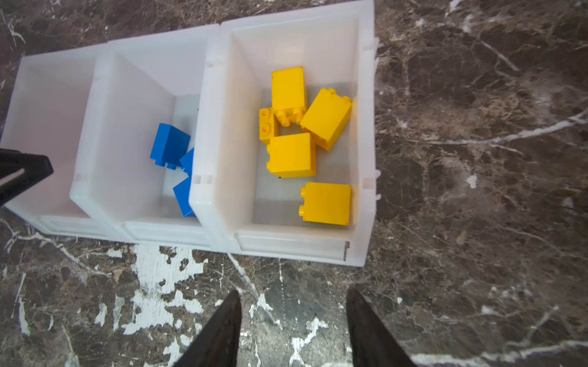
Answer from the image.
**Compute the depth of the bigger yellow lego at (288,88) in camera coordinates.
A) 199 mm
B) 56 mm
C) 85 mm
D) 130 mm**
A)

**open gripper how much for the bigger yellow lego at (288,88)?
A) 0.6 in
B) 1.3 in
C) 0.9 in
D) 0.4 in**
B)

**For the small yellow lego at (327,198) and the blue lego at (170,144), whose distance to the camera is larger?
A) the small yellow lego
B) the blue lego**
B)

